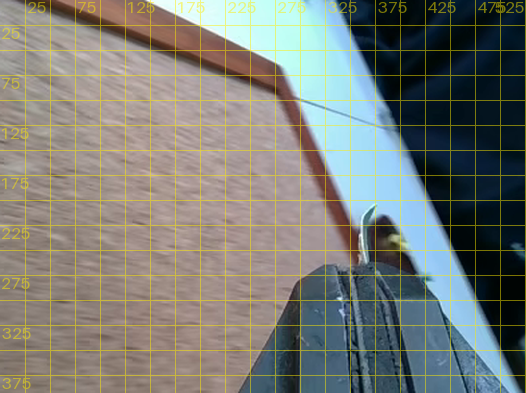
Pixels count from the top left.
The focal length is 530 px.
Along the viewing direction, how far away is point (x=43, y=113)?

Approximately 0.132 m.

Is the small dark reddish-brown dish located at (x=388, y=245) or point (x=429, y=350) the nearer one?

Point (x=429, y=350).

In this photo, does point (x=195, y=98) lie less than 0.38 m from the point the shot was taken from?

Yes.

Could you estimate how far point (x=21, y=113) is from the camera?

Approximately 0.126 m.

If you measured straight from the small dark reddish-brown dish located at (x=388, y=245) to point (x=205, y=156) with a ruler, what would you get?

Approximately 0.208 m.

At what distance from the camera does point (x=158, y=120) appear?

Approximately 0.172 m.

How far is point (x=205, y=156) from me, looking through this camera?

Approximately 0.187 m.

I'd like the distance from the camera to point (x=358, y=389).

Approximately 0.061 m.

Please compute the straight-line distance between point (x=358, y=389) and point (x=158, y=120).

Approximately 0.129 m.

